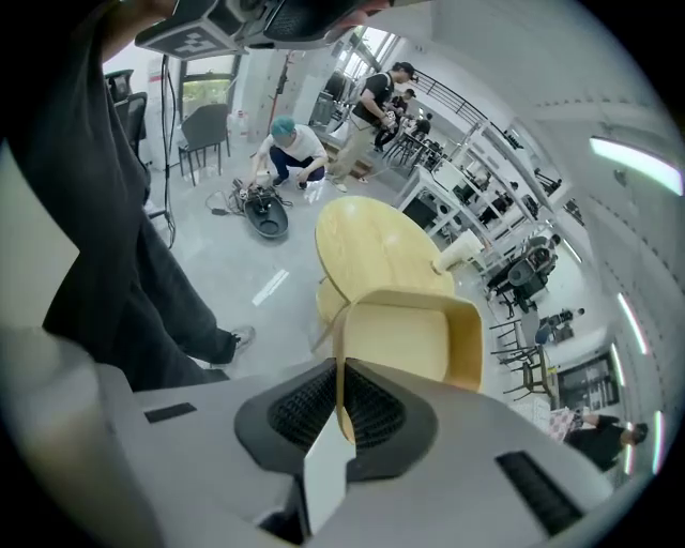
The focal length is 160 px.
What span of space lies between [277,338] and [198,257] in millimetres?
833

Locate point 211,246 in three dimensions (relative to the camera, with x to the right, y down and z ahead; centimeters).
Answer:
(-98.6, -24.2, 102.2)

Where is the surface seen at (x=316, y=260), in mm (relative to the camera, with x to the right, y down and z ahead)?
(-209, -149, 1324)

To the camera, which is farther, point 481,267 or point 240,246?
point 481,267

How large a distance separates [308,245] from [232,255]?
2.022ft

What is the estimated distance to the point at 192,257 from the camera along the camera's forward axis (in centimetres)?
92.5

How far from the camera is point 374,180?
9.226ft

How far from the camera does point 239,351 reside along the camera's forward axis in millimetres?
801

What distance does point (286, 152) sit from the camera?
129.1 cm

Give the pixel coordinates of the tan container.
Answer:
(412,337)

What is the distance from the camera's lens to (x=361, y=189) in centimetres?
239.1

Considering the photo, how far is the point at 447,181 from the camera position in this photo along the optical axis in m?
1.506

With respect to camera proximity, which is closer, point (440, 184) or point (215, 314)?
point (215, 314)

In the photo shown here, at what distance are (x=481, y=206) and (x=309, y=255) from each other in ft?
21.374

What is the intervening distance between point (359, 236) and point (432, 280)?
1.065ft

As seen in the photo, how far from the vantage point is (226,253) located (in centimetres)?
105.0

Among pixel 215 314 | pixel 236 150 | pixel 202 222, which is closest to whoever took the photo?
pixel 215 314

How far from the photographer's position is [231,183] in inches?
55.38
